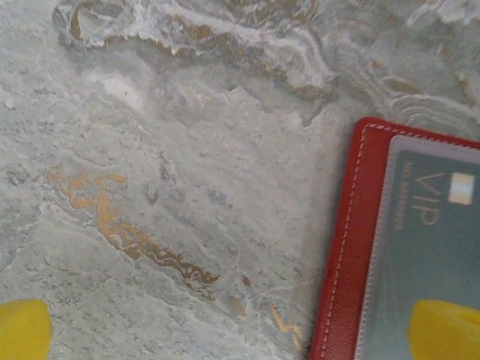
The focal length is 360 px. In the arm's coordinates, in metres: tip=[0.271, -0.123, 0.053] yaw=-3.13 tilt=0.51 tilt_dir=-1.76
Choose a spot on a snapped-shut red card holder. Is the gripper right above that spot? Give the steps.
Snapped-shut red card holder: at (344, 283)
Going straight down, the gripper lands at: (217, 286)
Offset right in the picture ~ 0.046 m
Offset up in the picture ~ 0.000 m
Picture right, in the arm's axes = (cos(yaw), sin(yaw)) = (cos(-3.13), sin(-3.13)) = (-1.000, -0.012)
Picture up, in the arm's axes = (-sin(yaw), cos(yaw)) = (0.012, -1.000)
Move = offset right * picture right + offset up * picture up = 0.046 * (-1.000, -0.012) + 0.000 * (0.012, -1.000) = (-0.046, -0.001) m
New position = tip + move = (0.271, -0.123) + (-0.046, -0.001) = (0.225, -0.124) m
Distance to move = sqrt((-0.046)**2 + (-0.001)**2) = 0.046 m
Lined up (within 0.02 m)? 0.046 >= 0.02, so no
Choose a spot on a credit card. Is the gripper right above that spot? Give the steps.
Credit card: at (442, 246)
Going straight down, the gripper lands at: (217, 286)
Offset right in the picture ~ 0.082 m
Offset up in the picture ~ 0.014 m
Picture right, in the arm's axes = (cos(yaw), sin(yaw)) = (cos(-3.13), sin(-3.13)) = (-1.000, -0.012)
Picture up, in the arm's axes = (-sin(yaw), cos(yaw)) = (0.012, -1.000)
Move = offset right * picture right + offset up * picture up = 0.082 * (-1.000, -0.012) + 0.014 * (0.012, -1.000) = (-0.082, -0.015) m
New position = tip + move = (0.271, -0.123) + (-0.082, -0.015) = (0.189, -0.138) m
Distance to move = sqrt((-0.082)**2 + (-0.015)**2) = 0.083 m
Lined up (within 0.02 m)? 0.083 >= 0.02, so no
